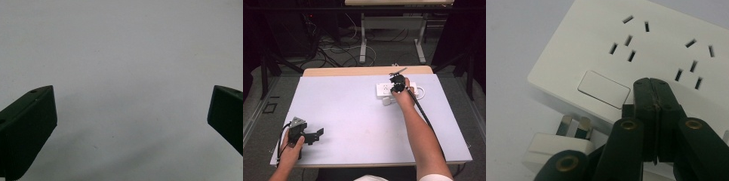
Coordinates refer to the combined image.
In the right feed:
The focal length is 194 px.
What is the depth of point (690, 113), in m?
0.110
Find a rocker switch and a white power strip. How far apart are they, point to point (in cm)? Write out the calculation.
Rocker switch: pixel (603, 88), depth: about 11.6 cm
White power strip: pixel (692, 48), depth: about 12.2 cm
Difference in the image plane: about 6.1 cm
Depth difference = 12.2 - 11.6 = 0.6 cm
Straight-line distance = sqrt(difference in the image plane^2 + depth difference^2) = sqrt(6.1^2 + 0.6^2) = 6.1 cm
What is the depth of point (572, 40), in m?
0.126
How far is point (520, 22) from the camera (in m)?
0.160
